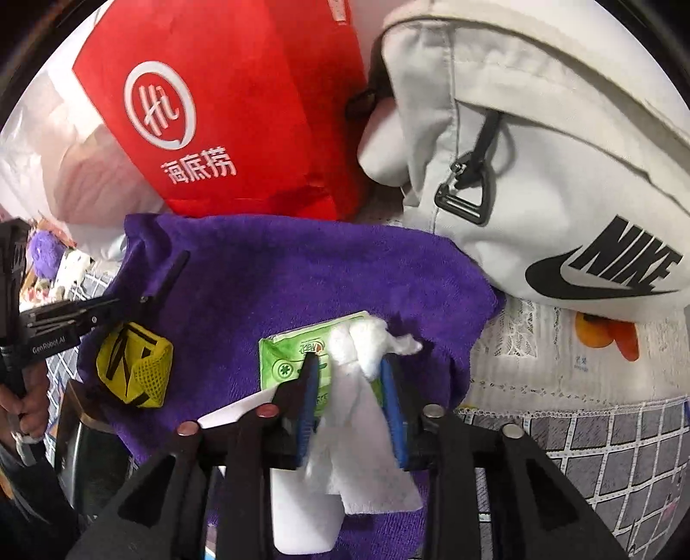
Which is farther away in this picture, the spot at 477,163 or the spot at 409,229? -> the spot at 409,229
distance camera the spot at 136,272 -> 23.2 centimetres
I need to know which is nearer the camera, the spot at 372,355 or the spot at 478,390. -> the spot at 372,355
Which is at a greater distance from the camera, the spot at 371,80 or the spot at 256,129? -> the spot at 371,80
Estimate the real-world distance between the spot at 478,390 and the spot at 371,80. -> 23.3 centimetres
